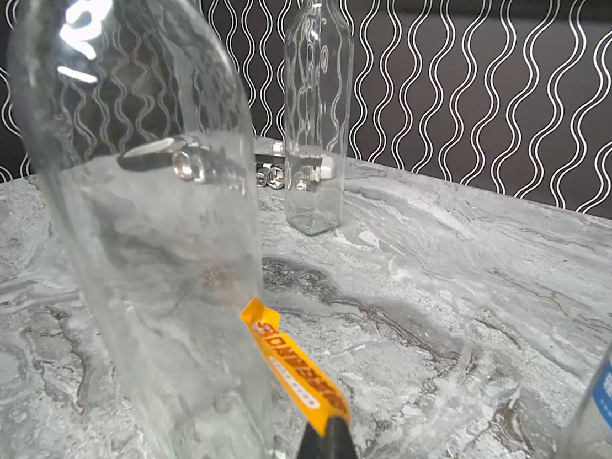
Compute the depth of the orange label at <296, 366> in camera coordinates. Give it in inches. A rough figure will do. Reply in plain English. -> Along the camera's viewing axis, the orange label at <296, 366> is 4in out.
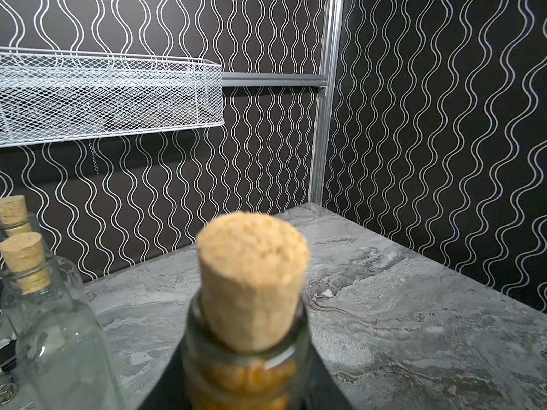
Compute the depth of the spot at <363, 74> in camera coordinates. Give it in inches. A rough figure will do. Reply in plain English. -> Along the camera's viewing axis, the spot at <363, 74> is 27in out.
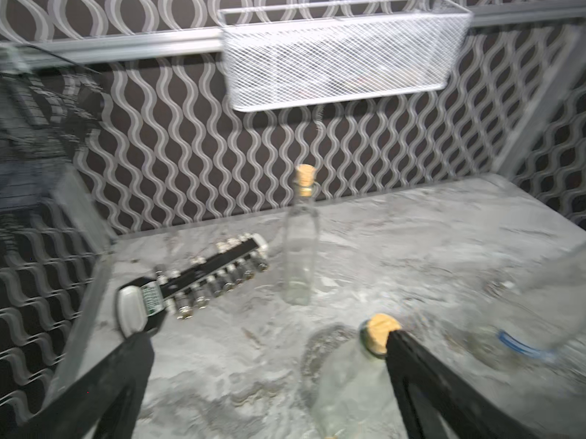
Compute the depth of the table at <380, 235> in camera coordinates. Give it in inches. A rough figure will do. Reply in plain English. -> Along the camera's viewing axis, the table at <380, 235> is 25in out.
